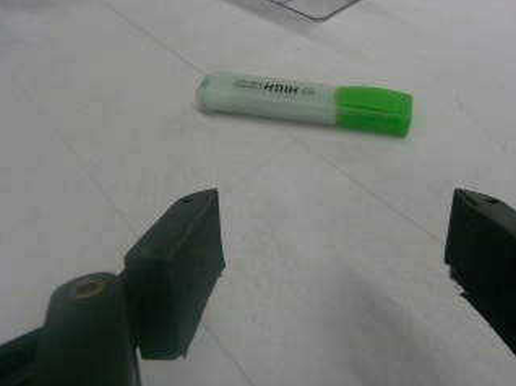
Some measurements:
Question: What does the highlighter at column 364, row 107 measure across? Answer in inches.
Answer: Maybe 0.8 in.

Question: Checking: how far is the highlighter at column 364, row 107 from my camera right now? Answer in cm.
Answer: It's roughly 18.6 cm from the lens.

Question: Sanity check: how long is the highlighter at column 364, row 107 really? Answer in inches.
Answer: About 4.6 in, I think.

